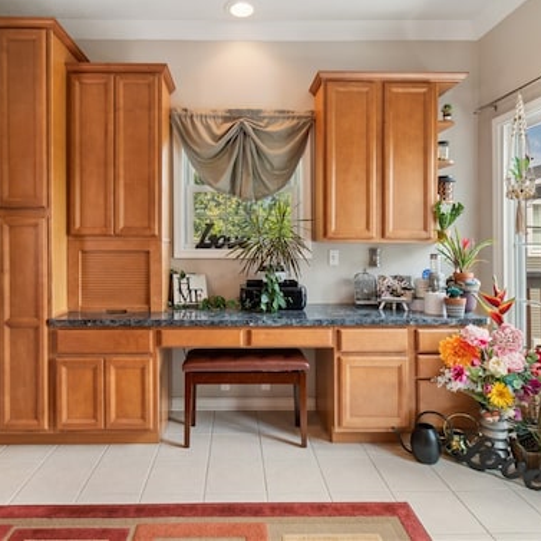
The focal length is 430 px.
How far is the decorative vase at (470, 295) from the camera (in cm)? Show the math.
Endpoints: (472, 277), (472, 312)
Physical span ~ 23.9 cm
Span in pixels = 312 - 277 = 35 px
Distance from the camera = focal length * physical span / span in pixels = 430 * 23.9 / 35 = 293.6 cm
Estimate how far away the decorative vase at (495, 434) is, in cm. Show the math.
Endpoints: (501, 417), (501, 458)
Physical span ~ 23.2 cm
Span in pixels = 458 - 417 = 41 px
Distance from the camera = focal length * physical span / span in pixels = 430 * 23.2 / 41 = 243.3 cm
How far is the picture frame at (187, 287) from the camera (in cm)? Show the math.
Endpoints: (170, 289), (207, 289)
Physical span ~ 27.7 cm
Span in pixels = 207 - 170 = 37 px
Distance from the camera = focal length * physical span / span in pixels = 430 * 27.7 / 37 = 321.9 cm
